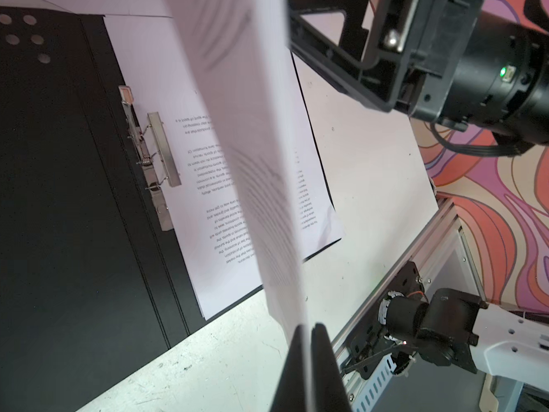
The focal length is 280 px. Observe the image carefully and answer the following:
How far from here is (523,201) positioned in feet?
1.567

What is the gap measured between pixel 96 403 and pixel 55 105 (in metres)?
0.243

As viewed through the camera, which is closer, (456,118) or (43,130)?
(456,118)

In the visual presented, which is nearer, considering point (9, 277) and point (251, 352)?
point (9, 277)

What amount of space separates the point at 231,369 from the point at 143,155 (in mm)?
236

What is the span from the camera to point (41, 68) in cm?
25.4

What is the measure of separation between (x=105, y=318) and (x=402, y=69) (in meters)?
0.298

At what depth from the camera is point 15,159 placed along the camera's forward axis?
246mm

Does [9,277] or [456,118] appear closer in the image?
[456,118]

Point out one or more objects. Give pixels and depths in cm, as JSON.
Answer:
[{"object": "clip", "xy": [160, 148], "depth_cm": 29.7}]

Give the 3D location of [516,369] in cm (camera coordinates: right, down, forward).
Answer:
(26.5, 16.7, 28.3)

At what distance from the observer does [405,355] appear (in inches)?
18.87

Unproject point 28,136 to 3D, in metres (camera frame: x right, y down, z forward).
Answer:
(-0.199, -0.055, 0.250)

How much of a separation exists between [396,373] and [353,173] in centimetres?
32.4

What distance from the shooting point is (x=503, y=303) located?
0.616 m

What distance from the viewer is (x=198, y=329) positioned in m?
0.311

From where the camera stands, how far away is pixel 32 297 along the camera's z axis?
249 mm

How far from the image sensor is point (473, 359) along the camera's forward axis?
316 mm
